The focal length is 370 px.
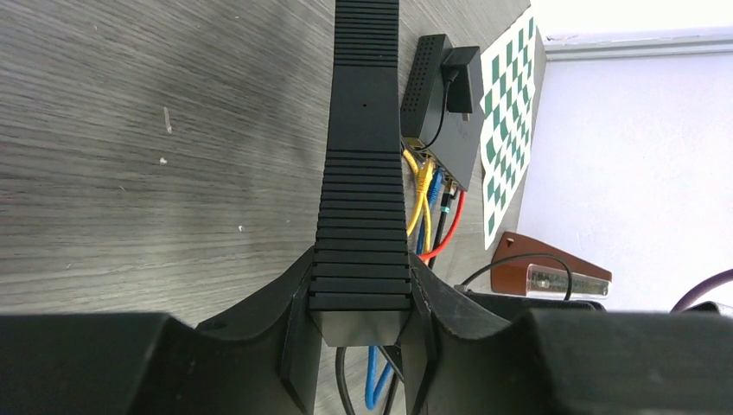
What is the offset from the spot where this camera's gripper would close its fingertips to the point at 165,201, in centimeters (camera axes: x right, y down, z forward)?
(-8.7, -2.2, 1.7)

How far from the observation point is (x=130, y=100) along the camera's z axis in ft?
0.487

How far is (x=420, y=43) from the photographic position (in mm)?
338

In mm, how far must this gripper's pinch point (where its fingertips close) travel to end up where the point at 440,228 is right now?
289

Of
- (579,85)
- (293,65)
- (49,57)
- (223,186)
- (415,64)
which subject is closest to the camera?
(49,57)

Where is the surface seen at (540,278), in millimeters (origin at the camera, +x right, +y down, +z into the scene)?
(328, 133, 700)

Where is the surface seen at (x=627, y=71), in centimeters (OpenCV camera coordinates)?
(58.0, -30.4, 82.0)

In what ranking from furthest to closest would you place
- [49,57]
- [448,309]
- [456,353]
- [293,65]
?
[293,65] → [49,57] → [448,309] → [456,353]

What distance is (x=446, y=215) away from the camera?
0.468m

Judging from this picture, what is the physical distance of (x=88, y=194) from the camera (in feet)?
0.463

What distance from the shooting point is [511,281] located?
719 millimetres

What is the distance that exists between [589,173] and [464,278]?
18.84 inches

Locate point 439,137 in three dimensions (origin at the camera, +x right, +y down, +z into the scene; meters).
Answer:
(0.068, -0.066, 0.350)

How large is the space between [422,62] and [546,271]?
517 millimetres

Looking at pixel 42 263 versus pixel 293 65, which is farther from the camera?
pixel 293 65

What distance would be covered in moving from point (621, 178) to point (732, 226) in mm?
205

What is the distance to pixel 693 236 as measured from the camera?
0.747 metres

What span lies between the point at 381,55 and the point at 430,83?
17.7 centimetres

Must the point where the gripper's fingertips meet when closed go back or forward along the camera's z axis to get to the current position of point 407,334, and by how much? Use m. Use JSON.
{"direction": "back", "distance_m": 0.038}

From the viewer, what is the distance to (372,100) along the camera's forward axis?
0.483 feet

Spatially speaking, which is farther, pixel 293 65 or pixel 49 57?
pixel 293 65

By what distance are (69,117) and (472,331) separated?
152 mm

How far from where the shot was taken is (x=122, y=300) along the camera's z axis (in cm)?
15.8

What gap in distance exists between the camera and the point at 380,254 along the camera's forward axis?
0.114 meters

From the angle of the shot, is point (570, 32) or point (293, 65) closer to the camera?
point (293, 65)

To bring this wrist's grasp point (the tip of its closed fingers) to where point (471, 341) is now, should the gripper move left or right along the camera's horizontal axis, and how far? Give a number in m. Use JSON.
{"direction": "right", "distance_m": 0.017}

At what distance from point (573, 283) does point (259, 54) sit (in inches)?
26.88
